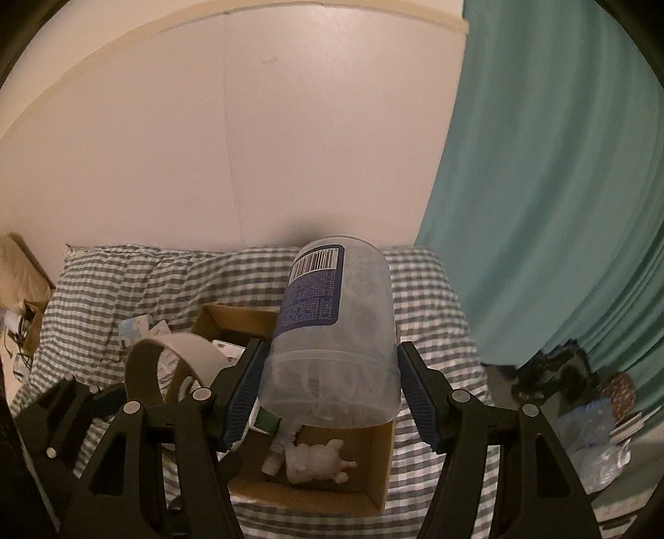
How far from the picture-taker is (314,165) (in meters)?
0.353

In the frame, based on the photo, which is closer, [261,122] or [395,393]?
[395,393]

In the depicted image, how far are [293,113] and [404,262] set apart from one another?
29.1cm

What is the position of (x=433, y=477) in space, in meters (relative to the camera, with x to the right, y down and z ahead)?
(0.115, 0.227, 0.209)

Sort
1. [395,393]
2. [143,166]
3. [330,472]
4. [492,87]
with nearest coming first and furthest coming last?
[395,393]
[330,472]
[492,87]
[143,166]

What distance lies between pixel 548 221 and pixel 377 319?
0.646 m

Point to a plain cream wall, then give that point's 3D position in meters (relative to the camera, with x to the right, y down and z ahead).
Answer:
(208, 145), at (-0.185, -0.196, 0.313)

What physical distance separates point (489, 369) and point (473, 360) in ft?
3.309

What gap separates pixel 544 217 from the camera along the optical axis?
461 mm

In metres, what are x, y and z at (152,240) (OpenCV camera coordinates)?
(-0.369, -0.076, 0.427)

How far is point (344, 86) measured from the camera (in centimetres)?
26.7

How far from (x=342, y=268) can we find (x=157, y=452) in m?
0.112

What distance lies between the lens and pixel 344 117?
0.302 meters

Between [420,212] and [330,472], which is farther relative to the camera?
[420,212]

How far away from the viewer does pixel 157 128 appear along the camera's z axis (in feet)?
0.901

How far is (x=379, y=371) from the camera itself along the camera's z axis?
93 millimetres

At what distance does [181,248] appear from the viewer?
0.448m

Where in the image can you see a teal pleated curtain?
(560, 207)

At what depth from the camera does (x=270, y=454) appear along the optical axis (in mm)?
232
